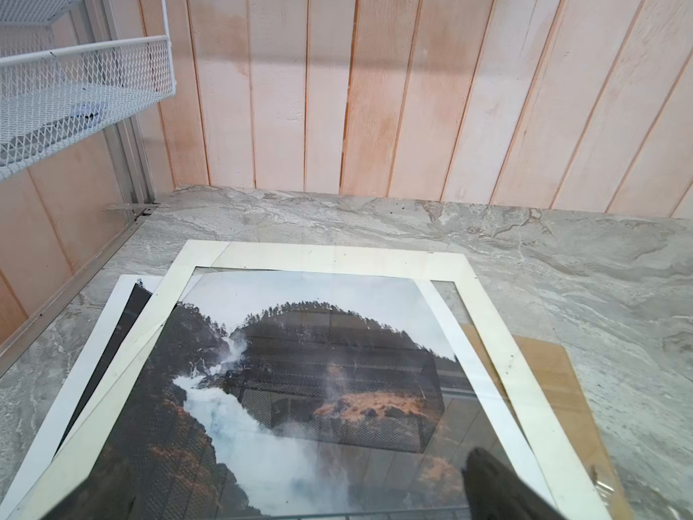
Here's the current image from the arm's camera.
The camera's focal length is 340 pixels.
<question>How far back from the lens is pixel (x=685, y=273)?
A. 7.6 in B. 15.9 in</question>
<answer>B. 15.9 in</answer>
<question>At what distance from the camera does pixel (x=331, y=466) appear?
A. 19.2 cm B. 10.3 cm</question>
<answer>A. 19.2 cm</answer>
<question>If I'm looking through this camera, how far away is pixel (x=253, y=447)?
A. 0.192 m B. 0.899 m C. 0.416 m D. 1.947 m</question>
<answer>A. 0.192 m</answer>
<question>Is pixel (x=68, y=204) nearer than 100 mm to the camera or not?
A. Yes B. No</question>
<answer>B. No</answer>
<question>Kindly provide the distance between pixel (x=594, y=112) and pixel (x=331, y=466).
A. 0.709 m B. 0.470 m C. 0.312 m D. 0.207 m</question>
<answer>B. 0.470 m</answer>
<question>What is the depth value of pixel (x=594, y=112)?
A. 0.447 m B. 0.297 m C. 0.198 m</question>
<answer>A. 0.447 m</answer>
